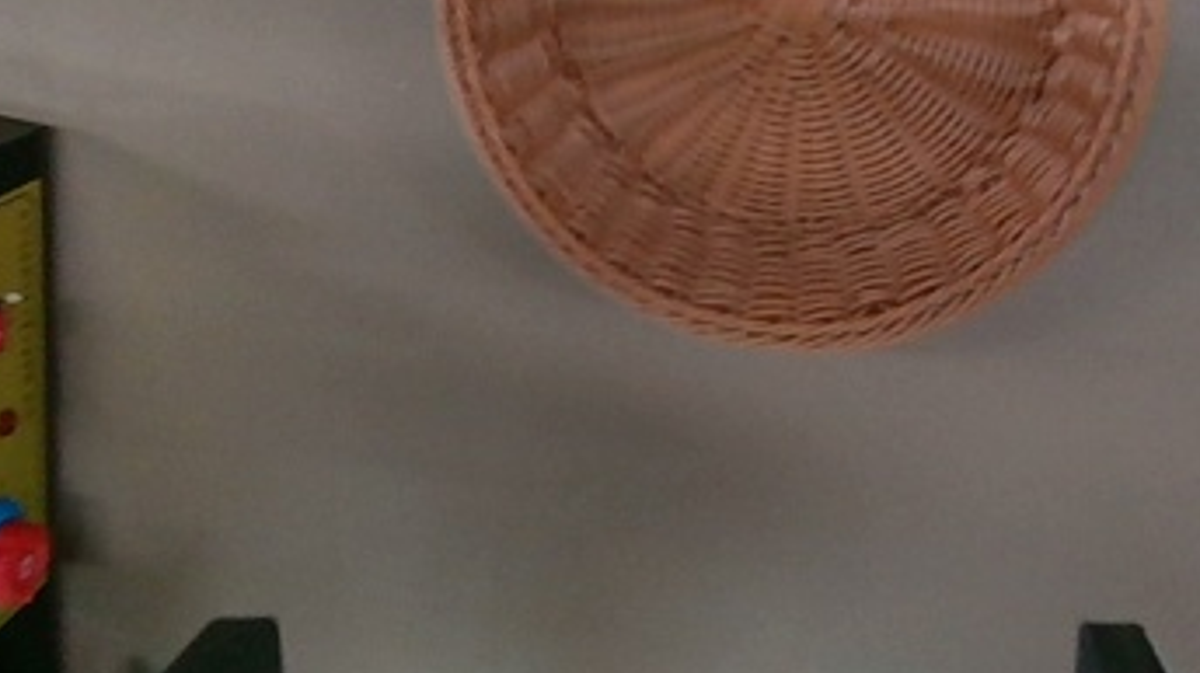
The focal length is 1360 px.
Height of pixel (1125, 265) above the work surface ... 0.000 m
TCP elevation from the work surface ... 0.455 m
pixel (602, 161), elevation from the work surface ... 0.020 m
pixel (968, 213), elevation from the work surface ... 0.026 m
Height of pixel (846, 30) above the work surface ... 0.016 m
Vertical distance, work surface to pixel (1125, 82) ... 0.060 m
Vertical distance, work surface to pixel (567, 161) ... 0.030 m
